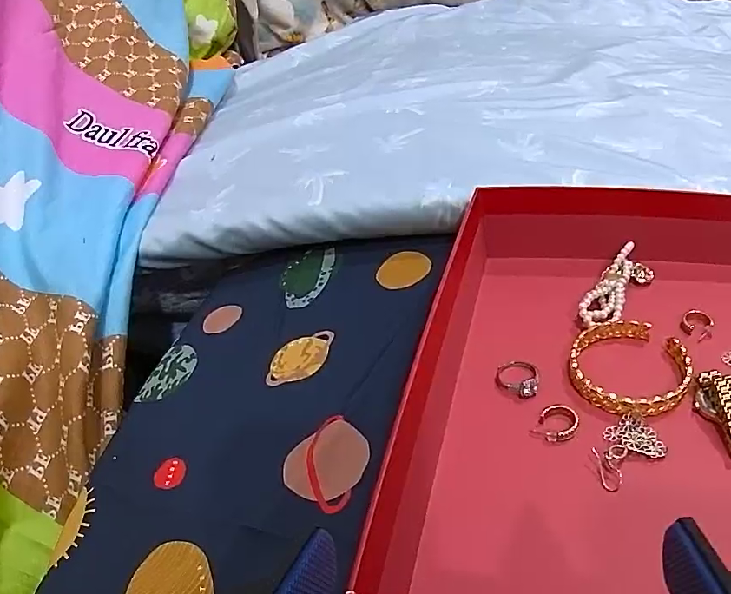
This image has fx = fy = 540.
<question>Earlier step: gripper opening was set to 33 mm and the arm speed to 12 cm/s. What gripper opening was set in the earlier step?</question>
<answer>The gripper opening was set to 33 mm.</answer>
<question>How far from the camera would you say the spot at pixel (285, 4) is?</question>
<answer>~100.6cm</answer>
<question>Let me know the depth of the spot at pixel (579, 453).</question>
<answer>~19.6cm</answer>
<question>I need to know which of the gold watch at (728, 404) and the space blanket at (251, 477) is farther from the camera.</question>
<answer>The space blanket</answer>
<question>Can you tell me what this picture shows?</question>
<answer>A red tray holding several pieces of jewelry sits on a bed with patterned fabrics, with the dark tips of a gripper at the bottom edge.</answer>
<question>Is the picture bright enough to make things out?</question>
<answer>Yes, the scene is well lit and the main things are easy to make out.</answer>
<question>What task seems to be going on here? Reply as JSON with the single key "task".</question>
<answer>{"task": "picking up or sorting jewelry in a red tray"}</answer>
